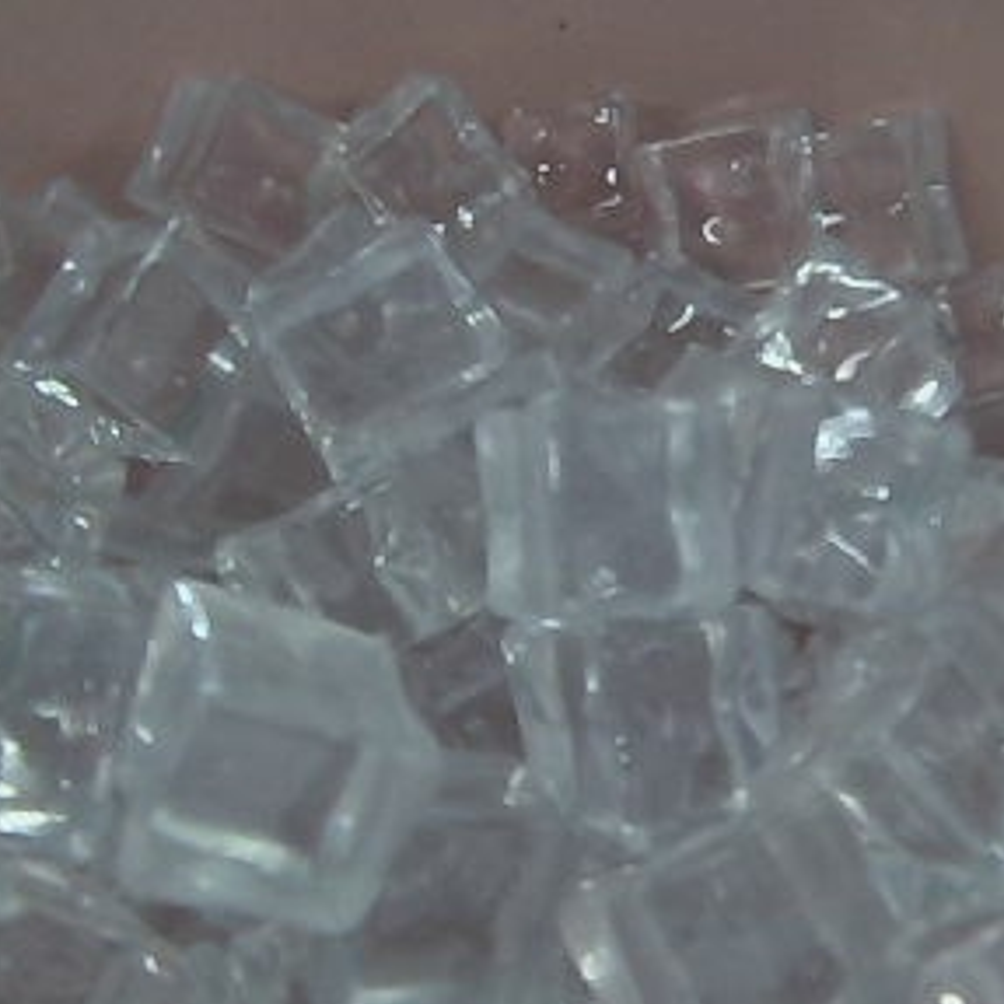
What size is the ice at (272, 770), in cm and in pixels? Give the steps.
Actual size ≈ 2.6 cm
Opposite edges: (230, 910), (319, 619)
Size in the image = sqrt((319 - 230)^2 + (910 - 619)^2) = 304 px
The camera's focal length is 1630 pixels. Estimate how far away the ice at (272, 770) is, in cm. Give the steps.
Depth = focal length * actual size / size in the image = 1630 * 2.6 / 304 = 13.9 cm
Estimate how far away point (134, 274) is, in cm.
18.5
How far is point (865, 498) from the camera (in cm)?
16.9
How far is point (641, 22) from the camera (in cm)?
22.3
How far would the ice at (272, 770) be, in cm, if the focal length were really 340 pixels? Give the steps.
Depth = focal length * actual size / size in the image = 340 * 2.6 / 304 = 2.9 cm
